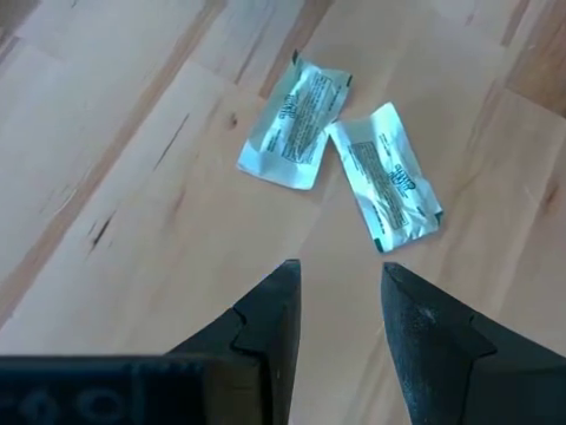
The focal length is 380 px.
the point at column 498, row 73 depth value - 19cm
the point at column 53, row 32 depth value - 18cm
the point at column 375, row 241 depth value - 17cm
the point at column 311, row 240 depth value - 17cm
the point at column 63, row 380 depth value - 4cm
